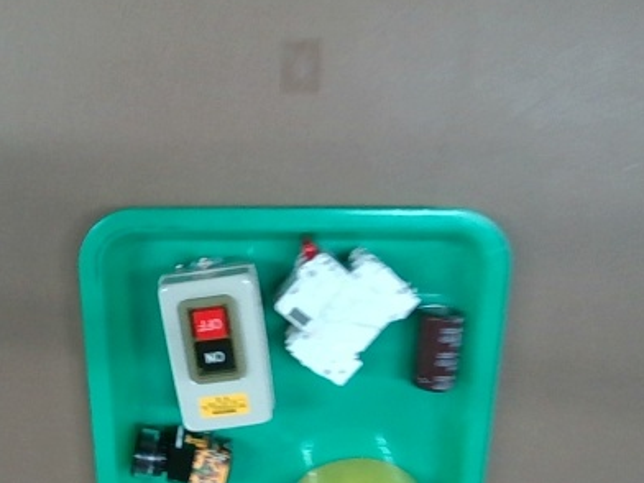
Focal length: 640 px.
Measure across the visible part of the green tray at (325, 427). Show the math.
Physical span ≈ 26.4 cm
Edge pixels: (94, 427), (488, 427)
Span in the image = 488 - 94 = 394 px
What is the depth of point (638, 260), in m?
0.41
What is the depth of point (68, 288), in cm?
42.2
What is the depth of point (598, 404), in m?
0.44
